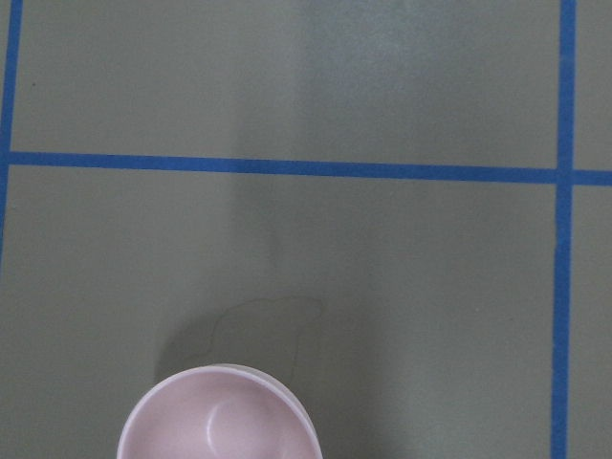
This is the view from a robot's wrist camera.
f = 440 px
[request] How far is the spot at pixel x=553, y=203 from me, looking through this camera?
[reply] approx. 28.4 centimeters
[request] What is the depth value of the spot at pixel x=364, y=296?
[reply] approx. 29.7 centimeters
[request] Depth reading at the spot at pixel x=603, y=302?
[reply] approx. 27.9 centimeters
